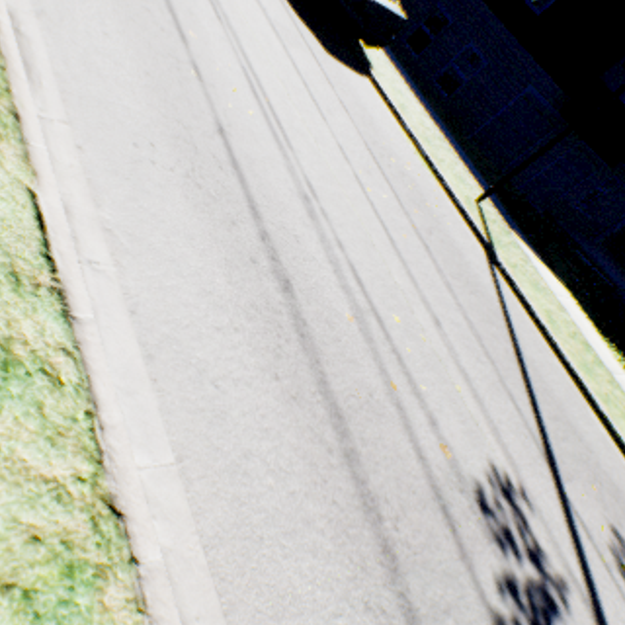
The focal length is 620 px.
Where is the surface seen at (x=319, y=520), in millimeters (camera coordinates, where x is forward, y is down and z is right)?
(4094, 1301, 25)

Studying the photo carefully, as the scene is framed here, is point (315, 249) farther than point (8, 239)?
Yes

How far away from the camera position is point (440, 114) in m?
16.8

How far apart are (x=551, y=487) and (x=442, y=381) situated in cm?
175

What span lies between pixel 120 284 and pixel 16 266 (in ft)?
2.58

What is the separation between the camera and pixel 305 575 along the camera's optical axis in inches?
147

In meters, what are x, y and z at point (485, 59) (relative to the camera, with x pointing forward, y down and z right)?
(18.54, -7.58, 5.08)

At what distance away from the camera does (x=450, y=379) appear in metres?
6.86

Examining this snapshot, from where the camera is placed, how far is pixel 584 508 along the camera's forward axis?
7.48m

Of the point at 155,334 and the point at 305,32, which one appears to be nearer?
the point at 155,334

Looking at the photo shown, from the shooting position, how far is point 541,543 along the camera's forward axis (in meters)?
6.16

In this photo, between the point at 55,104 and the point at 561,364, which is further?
the point at 561,364

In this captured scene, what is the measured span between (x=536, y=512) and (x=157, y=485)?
14.6 feet

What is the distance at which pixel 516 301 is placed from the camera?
35.5 ft

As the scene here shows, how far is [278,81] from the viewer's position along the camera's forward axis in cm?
864

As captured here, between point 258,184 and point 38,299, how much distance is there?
11.1ft

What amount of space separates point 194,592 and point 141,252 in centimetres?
222

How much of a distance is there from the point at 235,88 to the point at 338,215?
1.97 m

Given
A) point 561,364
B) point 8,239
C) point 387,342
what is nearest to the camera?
point 8,239

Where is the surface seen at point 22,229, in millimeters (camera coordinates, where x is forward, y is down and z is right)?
(3432, -482, -1670)

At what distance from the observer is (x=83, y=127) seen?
15.2 feet

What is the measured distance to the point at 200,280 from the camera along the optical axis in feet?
15.1

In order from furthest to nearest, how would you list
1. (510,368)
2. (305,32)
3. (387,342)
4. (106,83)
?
(305,32), (510,368), (387,342), (106,83)
